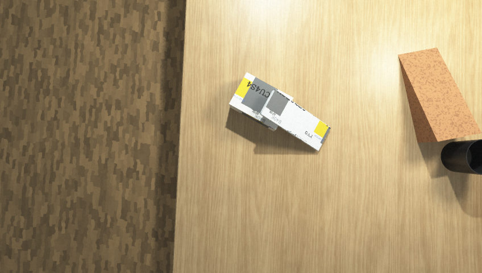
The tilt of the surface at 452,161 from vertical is 1°.
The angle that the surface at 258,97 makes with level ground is 0°.
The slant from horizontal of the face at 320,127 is 25°.
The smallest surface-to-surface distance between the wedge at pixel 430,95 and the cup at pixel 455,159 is 1.0cm.
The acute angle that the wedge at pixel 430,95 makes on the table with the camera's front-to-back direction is 11°.
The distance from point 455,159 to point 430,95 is 13.2cm.
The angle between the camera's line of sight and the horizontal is 87°.
